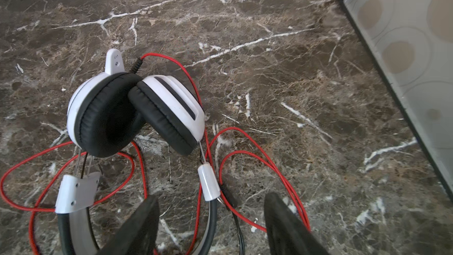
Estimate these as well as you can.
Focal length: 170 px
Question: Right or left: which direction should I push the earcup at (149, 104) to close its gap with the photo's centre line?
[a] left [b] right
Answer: b

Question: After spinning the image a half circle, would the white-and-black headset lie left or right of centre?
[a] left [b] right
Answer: b

